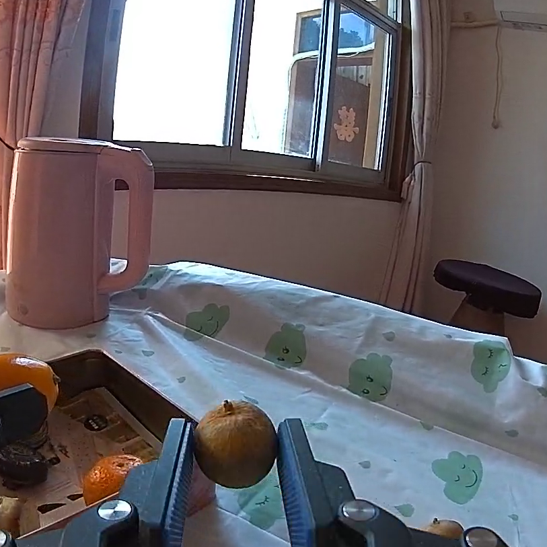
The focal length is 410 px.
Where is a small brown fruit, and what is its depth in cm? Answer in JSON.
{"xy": [235, 436], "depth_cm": 11.1}
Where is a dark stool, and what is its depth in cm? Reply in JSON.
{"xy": [493, 293], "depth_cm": 164.9}
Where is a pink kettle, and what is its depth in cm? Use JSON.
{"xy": [59, 281], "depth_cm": 43.8}
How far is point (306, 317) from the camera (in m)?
0.426
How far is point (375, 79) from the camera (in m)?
1.913
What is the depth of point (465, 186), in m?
2.082
